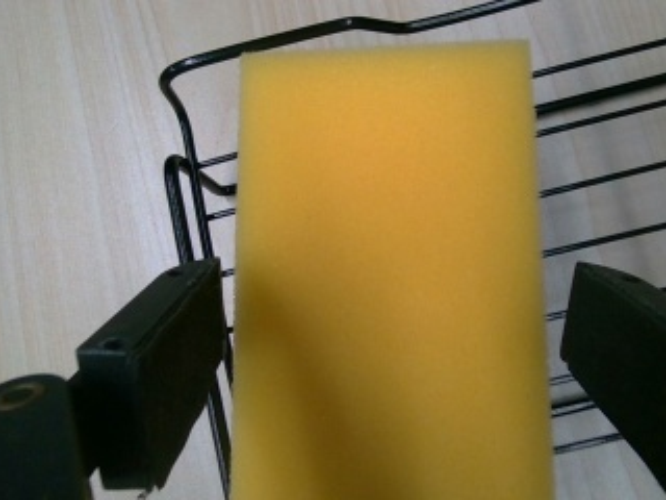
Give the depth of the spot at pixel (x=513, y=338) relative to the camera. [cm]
9.4 centimeters

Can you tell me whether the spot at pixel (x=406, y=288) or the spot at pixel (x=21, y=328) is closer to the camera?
the spot at pixel (x=406, y=288)

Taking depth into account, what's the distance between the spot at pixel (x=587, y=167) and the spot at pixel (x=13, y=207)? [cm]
22.3 centimeters

